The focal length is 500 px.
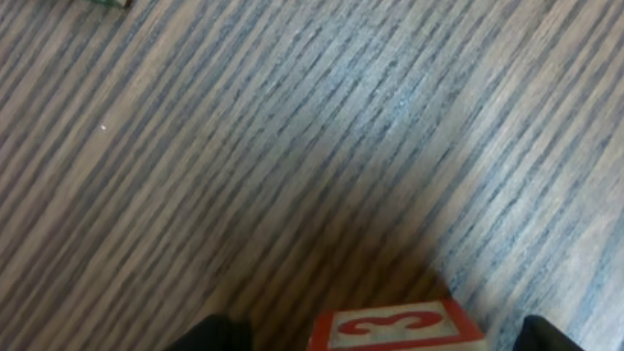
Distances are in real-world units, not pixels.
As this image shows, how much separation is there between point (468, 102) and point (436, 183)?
0.019 m

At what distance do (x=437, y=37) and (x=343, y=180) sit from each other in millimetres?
38

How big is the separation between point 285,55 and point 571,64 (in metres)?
0.063

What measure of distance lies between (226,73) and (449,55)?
0.162 ft

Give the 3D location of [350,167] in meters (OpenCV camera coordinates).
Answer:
(0.009, -0.002, 0.108)

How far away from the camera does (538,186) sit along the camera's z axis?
103 mm

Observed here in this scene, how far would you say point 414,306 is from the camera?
0.336 ft

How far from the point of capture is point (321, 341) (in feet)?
0.289

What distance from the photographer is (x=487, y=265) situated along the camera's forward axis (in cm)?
10.5

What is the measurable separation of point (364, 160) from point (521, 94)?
3.7cm

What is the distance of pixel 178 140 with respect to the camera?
0.370ft

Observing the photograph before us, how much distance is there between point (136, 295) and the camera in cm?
11.4

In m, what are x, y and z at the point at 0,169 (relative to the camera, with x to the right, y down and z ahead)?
(-0.069, -0.001, 0.117)

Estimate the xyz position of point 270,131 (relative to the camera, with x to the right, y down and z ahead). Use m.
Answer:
(-0.009, -0.010, 0.110)

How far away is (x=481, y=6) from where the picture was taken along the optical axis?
0.345 feet

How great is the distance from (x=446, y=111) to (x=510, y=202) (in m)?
0.024

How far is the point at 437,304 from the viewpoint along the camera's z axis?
101mm

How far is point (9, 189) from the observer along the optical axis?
0.117m
